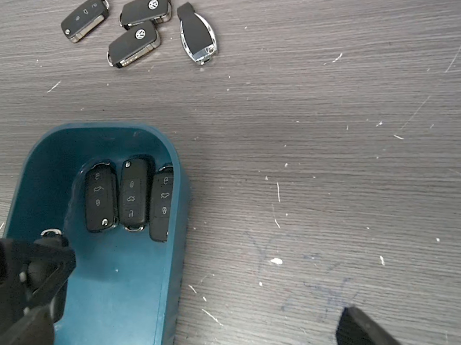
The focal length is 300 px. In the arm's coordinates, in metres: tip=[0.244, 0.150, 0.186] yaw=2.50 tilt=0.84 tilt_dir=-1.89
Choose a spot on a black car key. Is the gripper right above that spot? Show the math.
Black car key: pixel (89, 14)
Spot straight below the gripper: (274, 282)
Error right in the image ≈ -0.215 m
Error up in the image ≈ 0.301 m
Image right, in the arm's axes = (cos(yaw), sin(yaw)) = (cos(2.50), sin(2.50)) = (-0.801, 0.598)
Image up, in the arm's axes = (-sin(yaw), cos(yaw)) = (-0.598, -0.801)
Move = error right × image right + error up × image up = -0.215 × (-0.801, 0.598) + 0.301 × (-0.598, -0.801) = (-0.008, -0.370) m
Target = tip + move = (0.244, 0.150) + (-0.008, -0.370) = (0.236, -0.220) m
Distance to move = √((-0.008)² + (-0.370)²) = 0.370 m
Lined up (within 0.02 m)? 0.370 ≥ 0.02, so no
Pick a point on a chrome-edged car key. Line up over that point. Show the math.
Chrome-edged car key: pixel (197, 33)
Spot straight below the gripper: (274, 282)
Error right in the image ≈ -0.065 m
Error up in the image ≈ 0.241 m
Image right, in the arm's axes = (cos(yaw), sin(yaw)) = (cos(2.50), sin(2.50)) = (-0.801, 0.598)
Image up, in the arm's axes = (-sin(yaw), cos(yaw)) = (-0.598, -0.801)
Move = error right × image right + error up × image up = -0.065 × (-0.801, 0.598) + 0.241 × (-0.598, -0.801) = (-0.092, -0.232) m
Target = tip + move = (0.244, 0.150) + (-0.092, -0.232) = (0.152, -0.082) m
Distance to move = √((-0.092)² + (-0.232)²) = 0.250 m
Already lined up (within 0.02 m)? 0.250 ≥ 0.02, so no
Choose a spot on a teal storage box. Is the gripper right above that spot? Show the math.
Teal storage box: pixel (115, 329)
Spot straight below the gripper: (274, 282)
Error right in the image ≈ -0.150 m
Error up in the image ≈ -0.043 m
Image right, in the arm's axes = (cos(yaw), sin(yaw)) = (cos(2.50), sin(2.50)) = (-0.801, 0.598)
Image up, in the arm's axes = (-sin(yaw), cos(yaw)) = (-0.598, -0.801)
Move = error right × image right + error up × image up = -0.150 × (-0.801, 0.598) + (-0.043) × (-0.598, -0.801) = (0.146, -0.055) m
Target = tip + move = (0.244, 0.150) + (0.146, -0.055) = (0.390, 0.095) m
Distance to move = √(0.146² + (-0.055)²) = 0.156 m
Lined up (within 0.02 m)? 0.156 ≥ 0.02, so no
